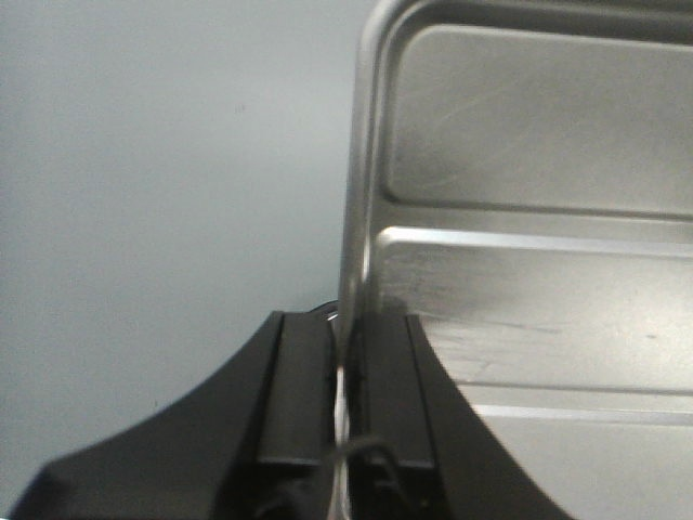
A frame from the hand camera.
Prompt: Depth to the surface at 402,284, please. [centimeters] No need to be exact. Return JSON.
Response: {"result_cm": 13}

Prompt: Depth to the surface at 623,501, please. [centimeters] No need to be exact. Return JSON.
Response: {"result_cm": 15}

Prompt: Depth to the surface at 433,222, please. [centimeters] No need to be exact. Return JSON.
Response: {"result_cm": 13}

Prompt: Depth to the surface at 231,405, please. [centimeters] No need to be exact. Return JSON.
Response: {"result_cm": 8}

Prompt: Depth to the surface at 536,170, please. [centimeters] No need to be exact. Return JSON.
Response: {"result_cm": 13}

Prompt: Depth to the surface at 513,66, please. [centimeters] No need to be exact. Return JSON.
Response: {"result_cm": 12}

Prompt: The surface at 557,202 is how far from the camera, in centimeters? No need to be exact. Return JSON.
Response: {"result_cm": 13}

